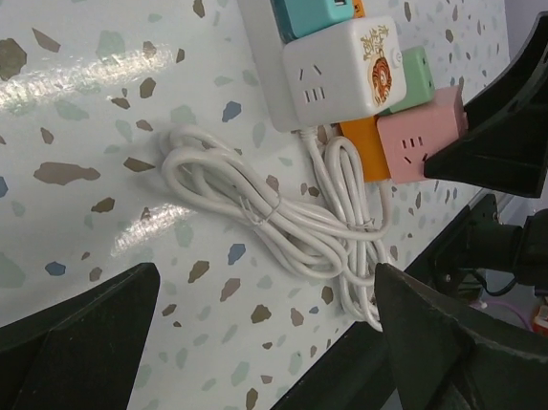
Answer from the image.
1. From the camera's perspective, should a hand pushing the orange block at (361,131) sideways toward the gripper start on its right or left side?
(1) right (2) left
1
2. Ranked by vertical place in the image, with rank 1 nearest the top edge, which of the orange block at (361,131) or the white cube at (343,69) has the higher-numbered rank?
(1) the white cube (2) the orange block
2
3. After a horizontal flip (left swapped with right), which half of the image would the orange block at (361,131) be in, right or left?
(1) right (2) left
2
